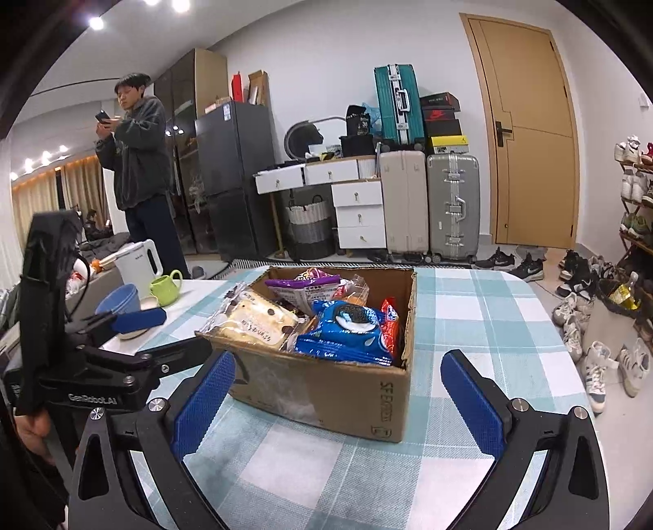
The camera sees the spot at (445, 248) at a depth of 156.4 centimeters.
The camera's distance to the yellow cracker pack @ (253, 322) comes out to 22.1 centimeters.
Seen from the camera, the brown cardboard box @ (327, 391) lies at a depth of 17.6 centimeters.
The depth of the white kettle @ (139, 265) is 72.4 centimeters.
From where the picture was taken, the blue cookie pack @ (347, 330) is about 16.7 centimeters away.
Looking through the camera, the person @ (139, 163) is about 92.0 centimeters away.
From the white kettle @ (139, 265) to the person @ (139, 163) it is 69.9 centimeters.
